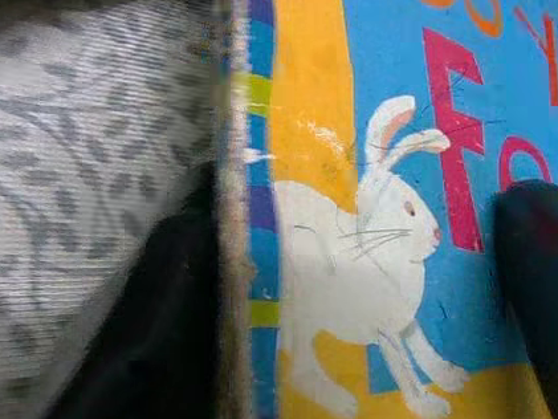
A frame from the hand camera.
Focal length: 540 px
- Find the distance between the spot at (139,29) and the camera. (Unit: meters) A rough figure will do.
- Approximately 0.10 meters.
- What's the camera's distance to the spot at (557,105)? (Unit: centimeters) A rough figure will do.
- It's about 12 centimeters away.
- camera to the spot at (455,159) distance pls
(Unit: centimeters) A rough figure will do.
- Close to 10 centimeters.
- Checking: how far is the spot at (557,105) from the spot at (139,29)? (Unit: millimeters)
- Approximately 96 millimeters.
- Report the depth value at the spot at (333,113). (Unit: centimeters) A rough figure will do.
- I'd say 9 centimeters.
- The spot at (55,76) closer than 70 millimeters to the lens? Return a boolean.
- False
